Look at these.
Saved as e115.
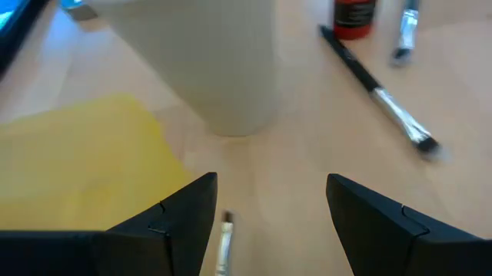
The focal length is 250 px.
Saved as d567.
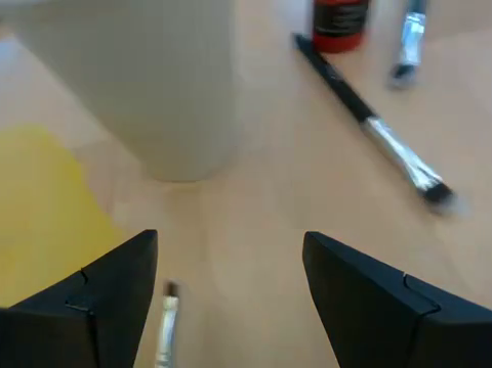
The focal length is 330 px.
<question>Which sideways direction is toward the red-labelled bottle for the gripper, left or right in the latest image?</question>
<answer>right</answer>
